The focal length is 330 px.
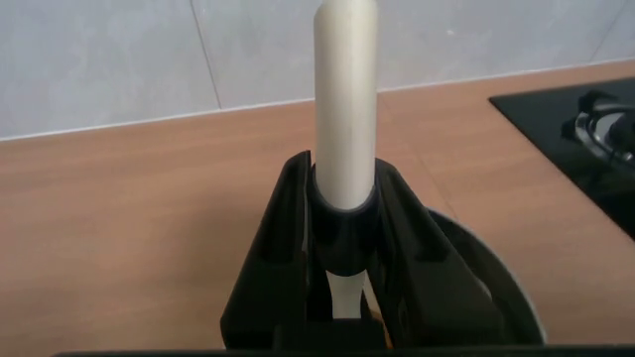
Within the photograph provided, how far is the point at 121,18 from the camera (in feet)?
1.609

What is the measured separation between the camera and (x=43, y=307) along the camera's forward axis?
343 mm

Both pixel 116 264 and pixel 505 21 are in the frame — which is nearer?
pixel 116 264

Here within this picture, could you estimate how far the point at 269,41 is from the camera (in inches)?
22.15

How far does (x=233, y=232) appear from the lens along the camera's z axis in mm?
426

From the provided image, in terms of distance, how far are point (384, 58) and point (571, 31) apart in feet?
1.394

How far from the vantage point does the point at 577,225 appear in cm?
35.4

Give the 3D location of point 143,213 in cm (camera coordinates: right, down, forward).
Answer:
(-24.2, 4.3, 44.0)

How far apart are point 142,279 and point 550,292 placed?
0.437 metres

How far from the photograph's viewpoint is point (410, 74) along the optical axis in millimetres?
655

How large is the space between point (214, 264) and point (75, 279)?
0.524 ft

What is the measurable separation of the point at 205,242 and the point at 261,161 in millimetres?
170

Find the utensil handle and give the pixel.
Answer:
(345, 99)

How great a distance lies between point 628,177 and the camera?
385 millimetres

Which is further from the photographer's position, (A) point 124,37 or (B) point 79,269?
(A) point 124,37

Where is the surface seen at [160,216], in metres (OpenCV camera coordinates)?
(-0.217, 0.047, 0.438)

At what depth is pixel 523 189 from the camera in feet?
1.359
